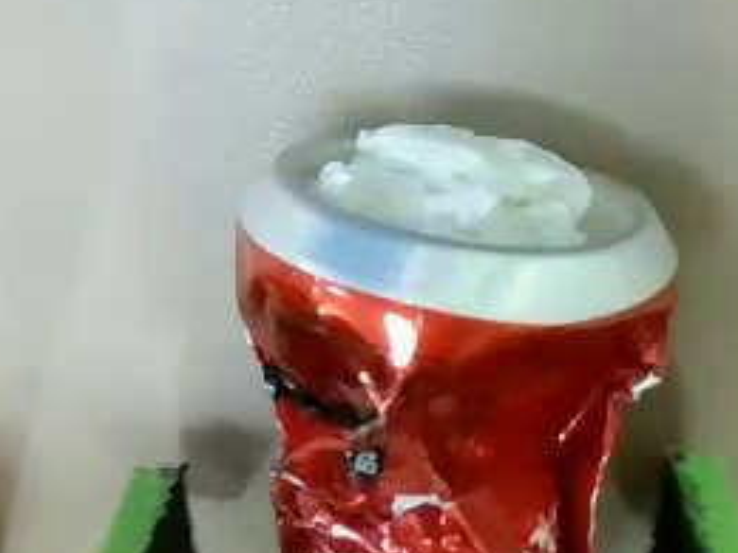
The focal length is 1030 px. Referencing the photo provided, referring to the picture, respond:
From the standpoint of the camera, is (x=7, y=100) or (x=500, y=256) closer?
(x=500, y=256)

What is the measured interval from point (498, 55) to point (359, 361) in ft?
0.183

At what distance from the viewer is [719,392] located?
0.497 feet

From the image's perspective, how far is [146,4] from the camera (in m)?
0.142

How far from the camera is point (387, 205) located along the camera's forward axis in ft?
0.399

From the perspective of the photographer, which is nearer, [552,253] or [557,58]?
[552,253]

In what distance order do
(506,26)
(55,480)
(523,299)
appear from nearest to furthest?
(523,299), (506,26), (55,480)

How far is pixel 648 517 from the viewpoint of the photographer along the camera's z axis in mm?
161

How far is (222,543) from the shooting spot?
0.563 feet

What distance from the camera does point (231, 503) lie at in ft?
0.553

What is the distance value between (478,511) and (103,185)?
0.079m

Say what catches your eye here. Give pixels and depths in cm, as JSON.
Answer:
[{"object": "crushed red can", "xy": [449, 497], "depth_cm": 10.8}]

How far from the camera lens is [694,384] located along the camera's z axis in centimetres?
15.2

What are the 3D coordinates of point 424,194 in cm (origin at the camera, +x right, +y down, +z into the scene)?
(0.7, -1.0, 12.4)

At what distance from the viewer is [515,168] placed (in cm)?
12.5

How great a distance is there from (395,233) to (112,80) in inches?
2.51

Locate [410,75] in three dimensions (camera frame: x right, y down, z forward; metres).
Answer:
(0.006, -0.028, 0.141)

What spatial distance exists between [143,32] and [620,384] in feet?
0.276
